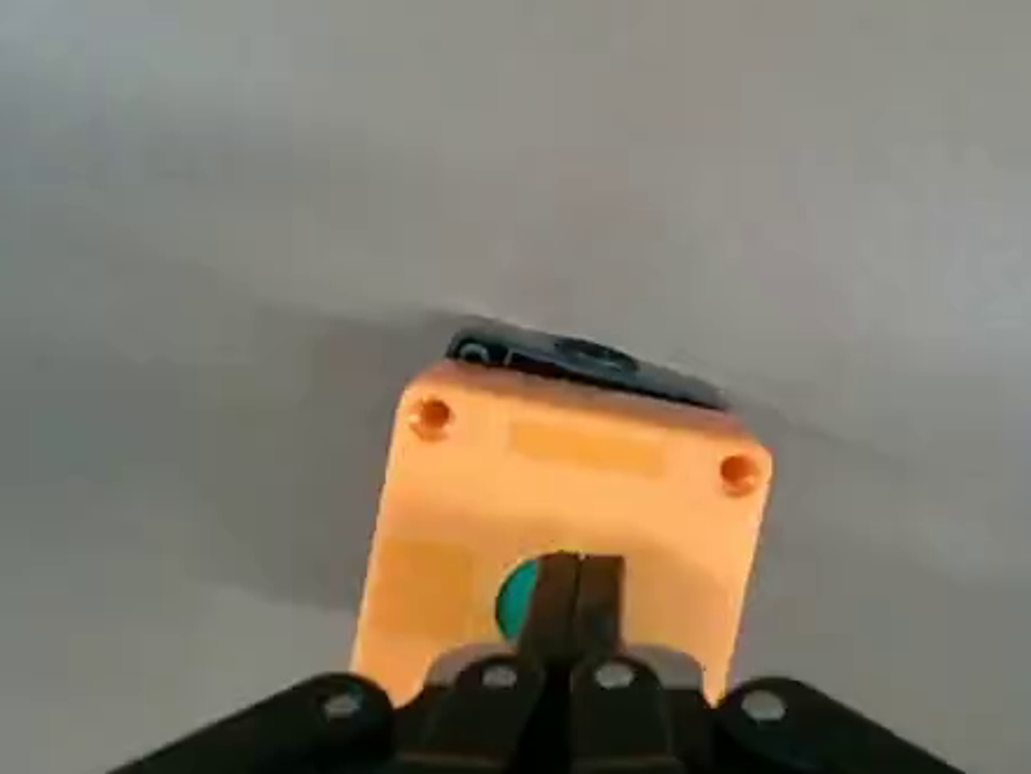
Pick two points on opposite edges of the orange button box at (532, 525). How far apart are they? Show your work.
Physical span ≈ 7.1 cm
Edge pixels: (380, 498), (753, 566)
Span in pixels = sqrt((753 - 380)^2 + (566 - 498)^2) = 379 px
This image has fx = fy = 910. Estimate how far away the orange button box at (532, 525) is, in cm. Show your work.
Depth = focal length * physical span / span in pixels = 910 * 7.1 / 379 = 17.0 cm
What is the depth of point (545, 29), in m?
0.234
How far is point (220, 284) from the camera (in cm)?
23.4
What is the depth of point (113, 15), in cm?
22.7
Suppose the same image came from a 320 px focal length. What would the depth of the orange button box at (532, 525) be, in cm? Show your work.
Depth = focal length * physical span / span in pixels = 320 * 7.1 / 379 = 6.0 cm
